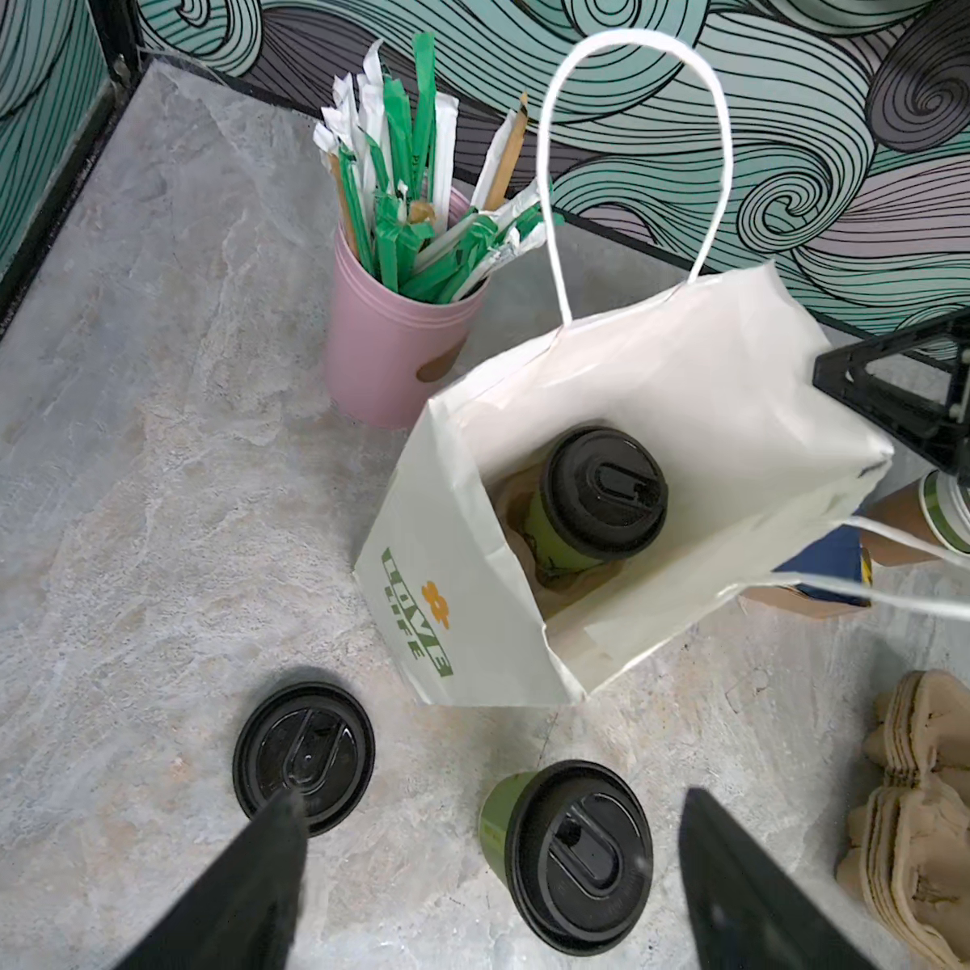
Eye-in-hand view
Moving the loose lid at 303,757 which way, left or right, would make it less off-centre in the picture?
Right
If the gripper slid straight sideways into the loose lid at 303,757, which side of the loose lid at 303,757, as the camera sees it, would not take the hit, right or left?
Left
